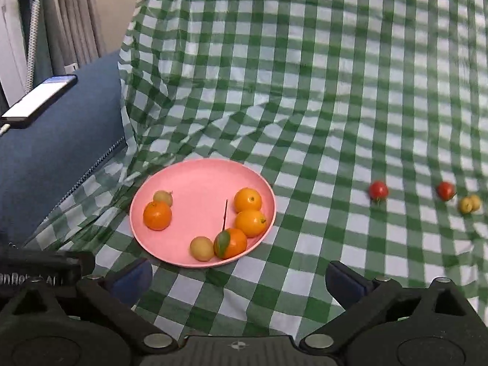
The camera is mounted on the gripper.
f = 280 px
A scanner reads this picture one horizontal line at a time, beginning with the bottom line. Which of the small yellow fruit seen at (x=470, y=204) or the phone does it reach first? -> the small yellow fruit
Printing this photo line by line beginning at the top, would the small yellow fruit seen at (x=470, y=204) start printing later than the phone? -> yes
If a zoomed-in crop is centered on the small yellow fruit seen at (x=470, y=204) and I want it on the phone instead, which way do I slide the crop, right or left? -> left
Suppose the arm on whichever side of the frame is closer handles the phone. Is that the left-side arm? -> yes
